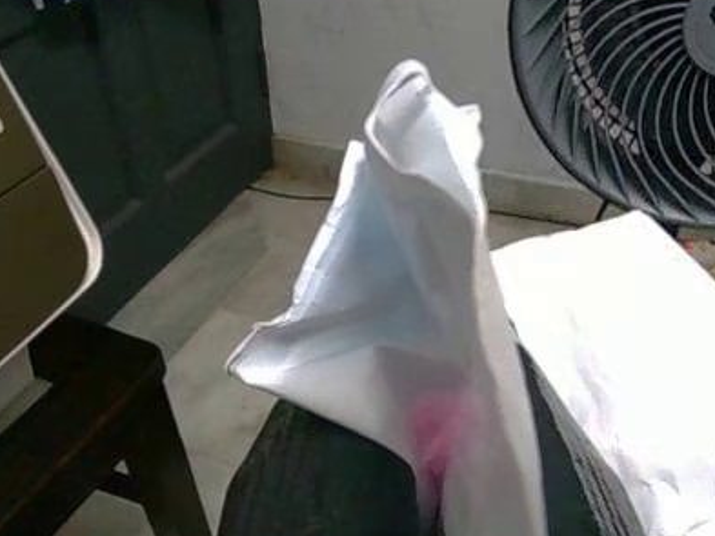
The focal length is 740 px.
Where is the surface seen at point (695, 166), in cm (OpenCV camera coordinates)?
(20.7, -6.2, 45.7)

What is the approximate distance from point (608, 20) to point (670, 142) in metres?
0.08

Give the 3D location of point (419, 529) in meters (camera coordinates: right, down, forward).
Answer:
(0.005, 0.023, 0.063)

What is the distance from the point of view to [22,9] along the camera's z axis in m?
0.96

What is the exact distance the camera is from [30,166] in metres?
0.46

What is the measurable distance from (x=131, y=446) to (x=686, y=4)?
49.5 cm

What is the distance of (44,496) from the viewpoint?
493mm

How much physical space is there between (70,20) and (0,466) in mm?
746

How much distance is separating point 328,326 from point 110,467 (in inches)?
21.17

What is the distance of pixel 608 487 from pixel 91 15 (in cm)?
115.4

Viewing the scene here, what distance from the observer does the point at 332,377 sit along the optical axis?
0.07 meters

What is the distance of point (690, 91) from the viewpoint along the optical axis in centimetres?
43.9

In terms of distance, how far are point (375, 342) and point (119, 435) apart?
1.738 ft

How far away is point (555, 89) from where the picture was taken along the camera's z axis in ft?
1.53

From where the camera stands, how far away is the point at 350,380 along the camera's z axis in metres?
0.07

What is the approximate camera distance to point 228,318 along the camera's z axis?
3.987 feet

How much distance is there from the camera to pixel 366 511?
2.38 inches

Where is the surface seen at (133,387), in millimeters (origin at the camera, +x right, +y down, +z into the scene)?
(-170, 91, 556)
